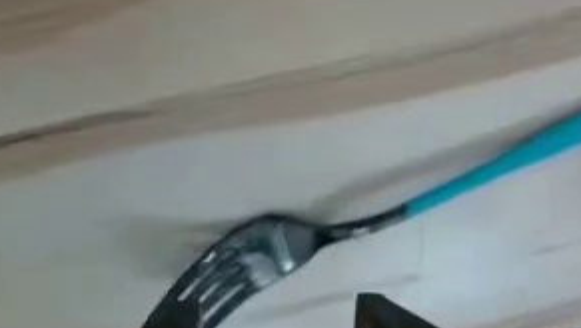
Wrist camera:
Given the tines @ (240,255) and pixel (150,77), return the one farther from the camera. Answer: The tines @ (240,255).
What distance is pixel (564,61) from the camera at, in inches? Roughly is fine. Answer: 8 in.
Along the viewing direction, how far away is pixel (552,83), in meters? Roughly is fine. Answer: 0.21 m.
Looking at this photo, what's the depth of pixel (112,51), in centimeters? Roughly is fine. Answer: 16 cm.
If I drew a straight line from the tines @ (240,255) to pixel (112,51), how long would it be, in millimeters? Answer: 79 mm.
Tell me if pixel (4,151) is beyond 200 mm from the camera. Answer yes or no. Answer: No.
